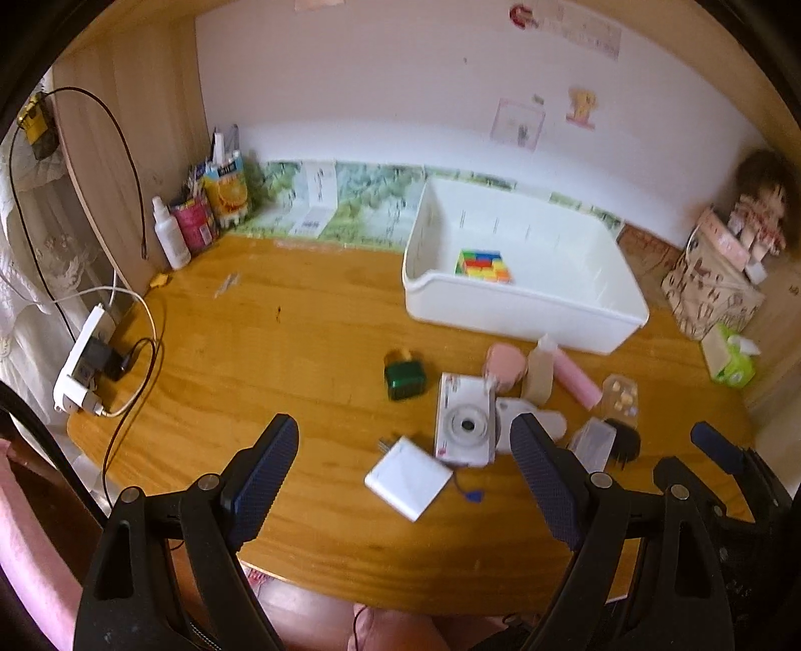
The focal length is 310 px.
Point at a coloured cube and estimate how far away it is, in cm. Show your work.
Location: (483, 267)
Endpoints: (456, 263), (508, 269)
Apparent span = sqrt((508 - 456)**2 + (269 - 263)**2) = 52 px
Physical span ~ 6.6 cm
Depth = focal length * physical span / apparent span = 310 * 6.6 / 52 = 39.3 cm
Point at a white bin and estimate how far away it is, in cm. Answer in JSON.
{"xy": [526, 311], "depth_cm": 31.9}
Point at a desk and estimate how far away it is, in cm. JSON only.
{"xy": [281, 351], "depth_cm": 33.9}
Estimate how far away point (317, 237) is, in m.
0.477
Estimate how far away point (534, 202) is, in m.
0.440
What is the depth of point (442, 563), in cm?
21.3
